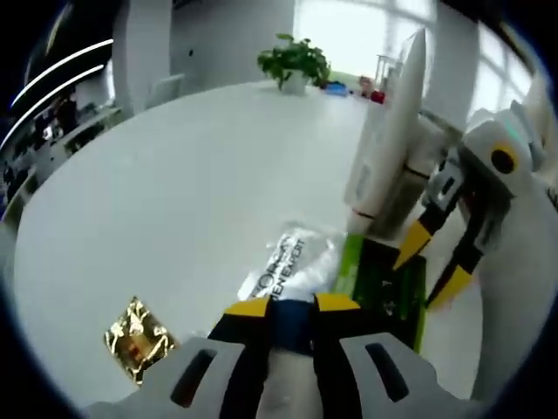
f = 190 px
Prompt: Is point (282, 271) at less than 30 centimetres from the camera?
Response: yes

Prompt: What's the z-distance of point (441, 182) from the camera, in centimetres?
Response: about 12.3 centimetres

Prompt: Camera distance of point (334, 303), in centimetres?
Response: about 8.7 centimetres

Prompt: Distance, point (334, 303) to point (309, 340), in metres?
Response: about 0.036 metres

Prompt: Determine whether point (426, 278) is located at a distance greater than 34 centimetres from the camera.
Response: no

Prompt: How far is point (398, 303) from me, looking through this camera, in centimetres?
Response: about 11.9 centimetres

